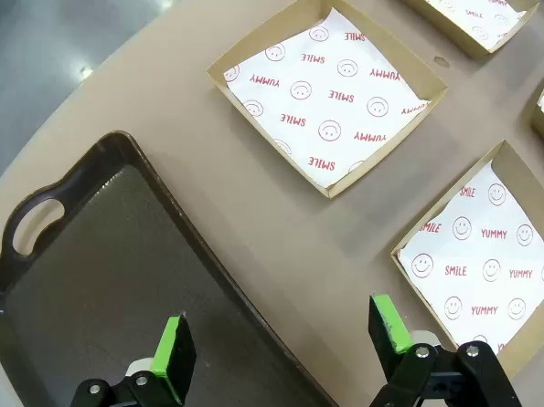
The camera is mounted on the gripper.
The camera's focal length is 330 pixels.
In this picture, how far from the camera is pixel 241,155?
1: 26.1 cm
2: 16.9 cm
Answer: 1: 26.1 cm
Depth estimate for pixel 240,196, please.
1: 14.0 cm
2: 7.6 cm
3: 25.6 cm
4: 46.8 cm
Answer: 3: 25.6 cm
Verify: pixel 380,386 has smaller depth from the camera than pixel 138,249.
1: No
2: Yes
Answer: 2: Yes
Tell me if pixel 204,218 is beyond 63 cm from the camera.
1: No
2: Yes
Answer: 1: No
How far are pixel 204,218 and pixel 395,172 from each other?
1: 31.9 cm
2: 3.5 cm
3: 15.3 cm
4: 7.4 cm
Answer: 3: 15.3 cm
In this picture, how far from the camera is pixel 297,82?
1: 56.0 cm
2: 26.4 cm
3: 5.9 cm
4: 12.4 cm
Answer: 2: 26.4 cm
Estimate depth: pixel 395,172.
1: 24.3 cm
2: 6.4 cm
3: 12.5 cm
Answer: 1: 24.3 cm
